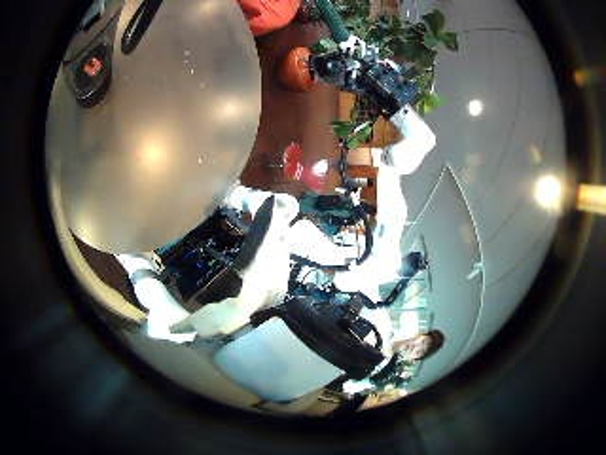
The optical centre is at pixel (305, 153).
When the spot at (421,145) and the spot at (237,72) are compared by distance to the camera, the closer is the spot at (421,145).
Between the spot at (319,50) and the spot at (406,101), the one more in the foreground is the spot at (406,101).
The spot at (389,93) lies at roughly 0.281 metres from the camera.
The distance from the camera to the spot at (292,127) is 2.536 metres.
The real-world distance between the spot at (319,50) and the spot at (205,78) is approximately 1.011 metres.
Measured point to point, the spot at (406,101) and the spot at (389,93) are 0.045 metres apart.
